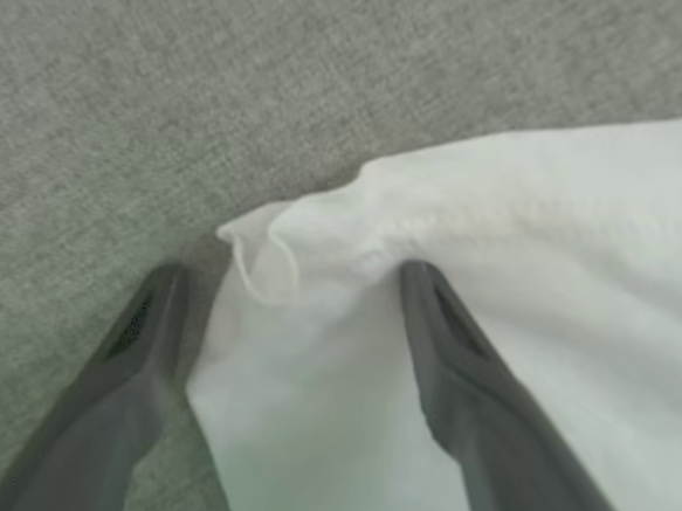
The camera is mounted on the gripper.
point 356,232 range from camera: 3.5 inches.
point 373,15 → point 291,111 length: 0.7 inches.
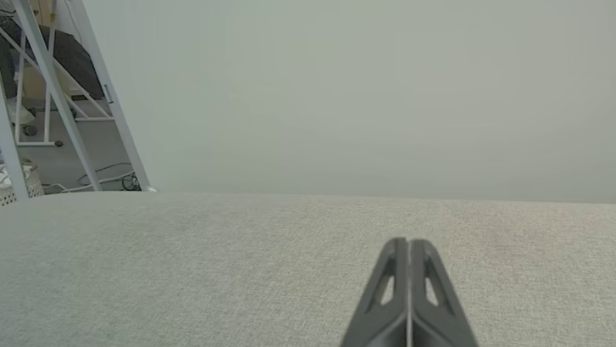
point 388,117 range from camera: 27.2 inches.
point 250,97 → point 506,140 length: 17.5 inches.
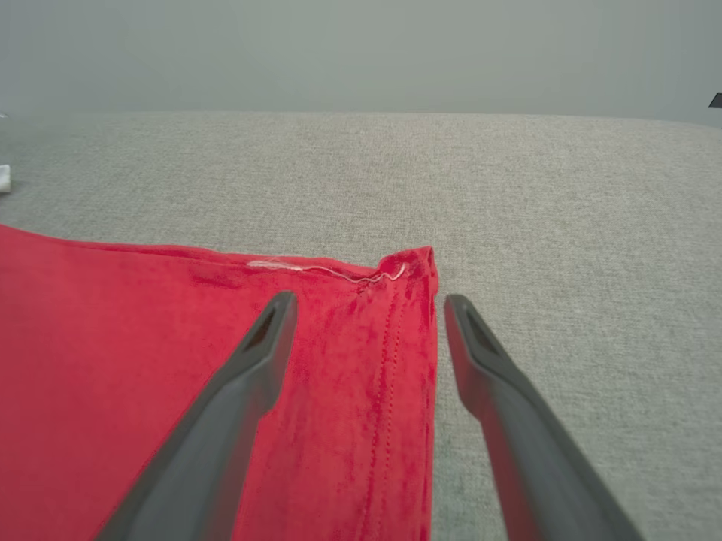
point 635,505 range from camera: 4.6 inches.
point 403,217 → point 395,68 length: 14.4 inches.
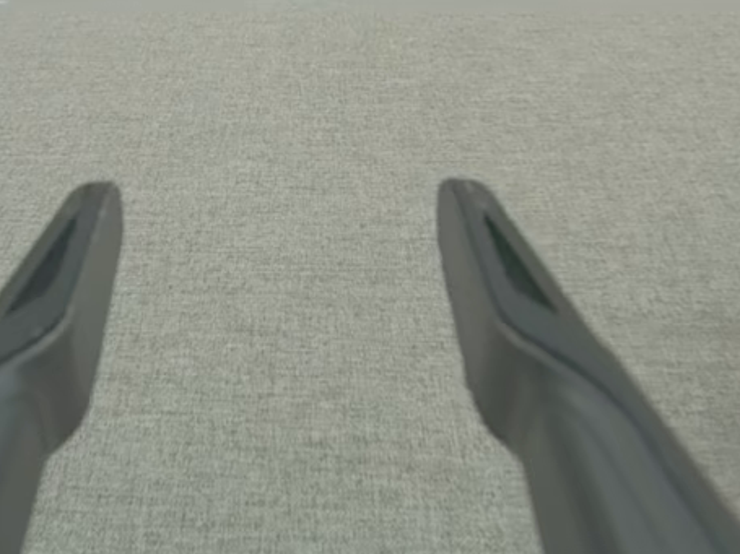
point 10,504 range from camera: 2.8 inches.
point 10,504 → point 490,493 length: 6.5 inches.
